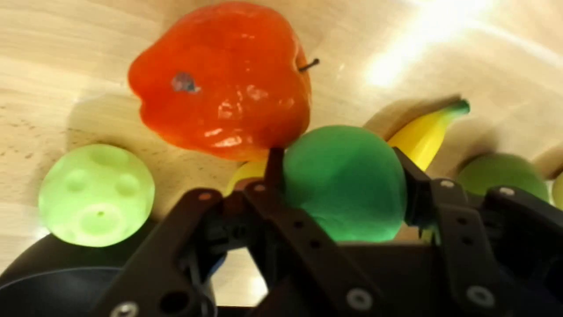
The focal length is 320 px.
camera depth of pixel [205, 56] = 13.1 cm
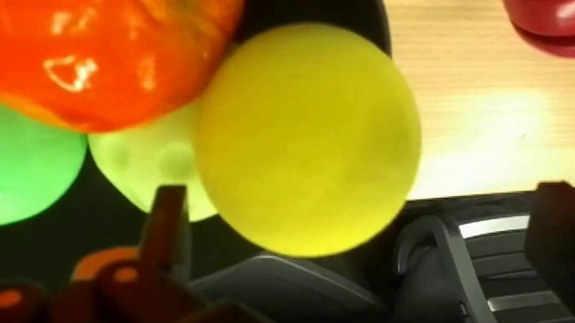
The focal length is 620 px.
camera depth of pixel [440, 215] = 135.6 cm
